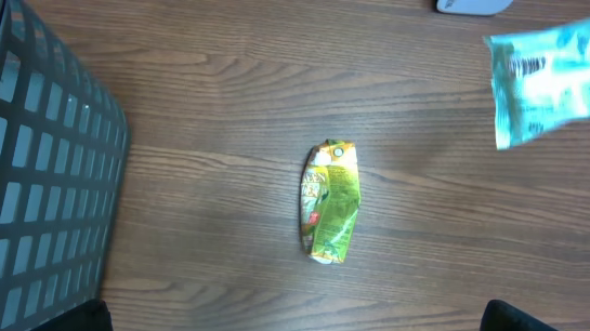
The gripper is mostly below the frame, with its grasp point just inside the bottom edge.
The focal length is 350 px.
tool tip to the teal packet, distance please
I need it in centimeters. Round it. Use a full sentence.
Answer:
The teal packet sits 25 cm from the gripper's fingertips.
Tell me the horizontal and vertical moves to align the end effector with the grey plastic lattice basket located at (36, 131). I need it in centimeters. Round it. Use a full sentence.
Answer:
In the wrist camera view, aligning the jaws with the grey plastic lattice basket takes a move of 17 cm left and 1 cm up.
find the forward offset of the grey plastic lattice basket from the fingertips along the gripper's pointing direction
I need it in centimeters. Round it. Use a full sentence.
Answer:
The approach-axis offset between the TCP and the grey plastic lattice basket is 15 cm.
